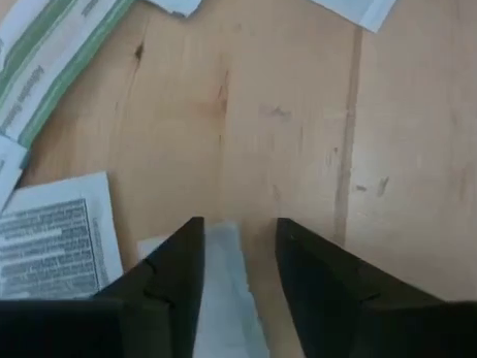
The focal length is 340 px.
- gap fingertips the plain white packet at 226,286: 0.020 m
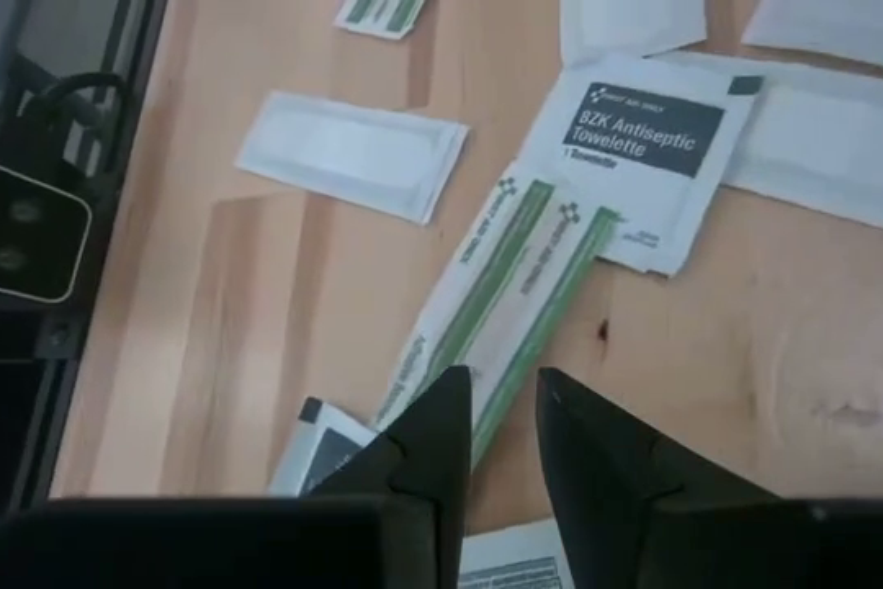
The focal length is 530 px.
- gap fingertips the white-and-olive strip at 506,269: 0.042 m
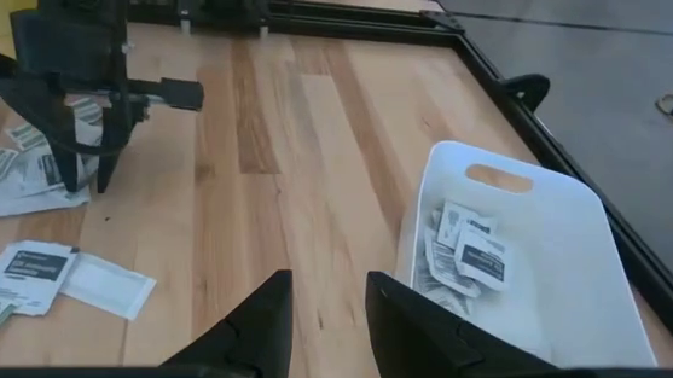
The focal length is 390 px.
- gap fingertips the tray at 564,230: 0.308 m
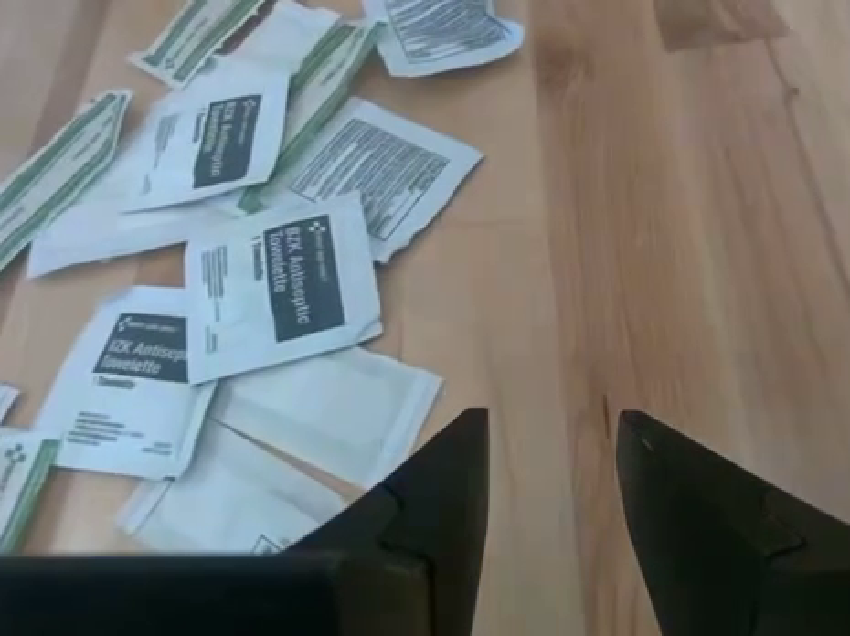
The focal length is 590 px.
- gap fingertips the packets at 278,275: 0.107 m
